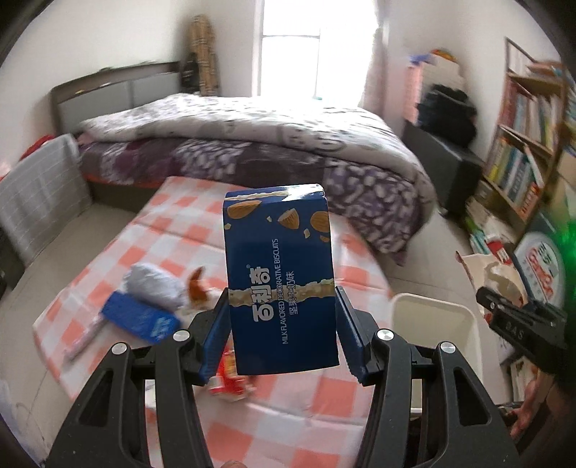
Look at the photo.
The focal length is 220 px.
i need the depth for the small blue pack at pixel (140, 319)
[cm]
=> The camera is 26.7cm from the small blue pack at pixel (140, 319).
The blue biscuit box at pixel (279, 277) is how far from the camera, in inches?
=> Looks like 4.2in.
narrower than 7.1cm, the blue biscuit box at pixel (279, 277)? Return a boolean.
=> true
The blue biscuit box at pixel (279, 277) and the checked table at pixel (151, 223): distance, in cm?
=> It's about 50.3cm.
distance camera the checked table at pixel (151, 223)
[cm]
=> Approximately 48.3cm.
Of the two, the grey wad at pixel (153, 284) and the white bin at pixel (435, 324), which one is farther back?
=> The more distant is the white bin.
